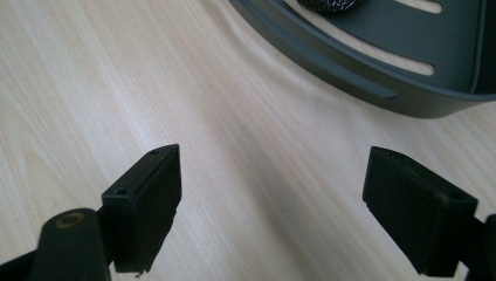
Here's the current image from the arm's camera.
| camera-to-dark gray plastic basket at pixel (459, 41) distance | 6.1 inches |
